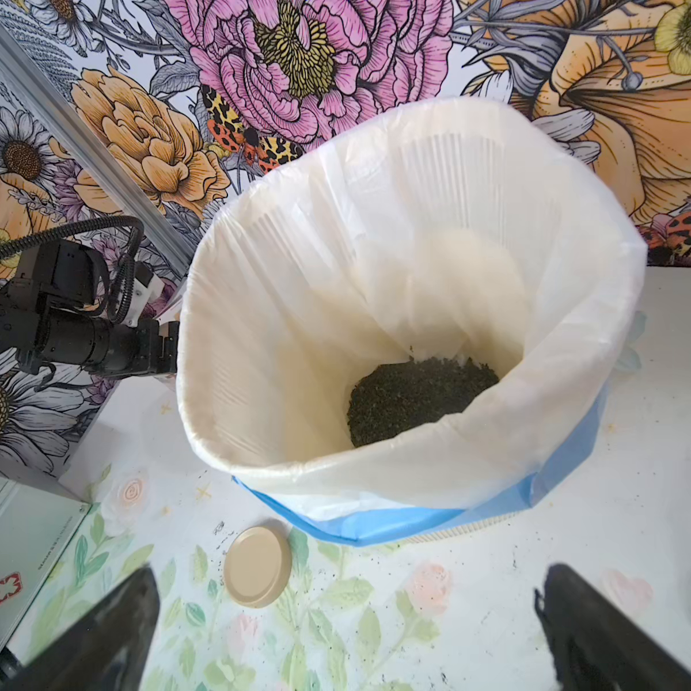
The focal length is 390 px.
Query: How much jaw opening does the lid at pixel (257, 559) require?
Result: The lid at pixel (257, 559): about 0.083 m.
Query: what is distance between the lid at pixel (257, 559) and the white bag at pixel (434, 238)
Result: It's about 0.386 m.
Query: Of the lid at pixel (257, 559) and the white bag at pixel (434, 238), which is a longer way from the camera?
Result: My answer is the lid.
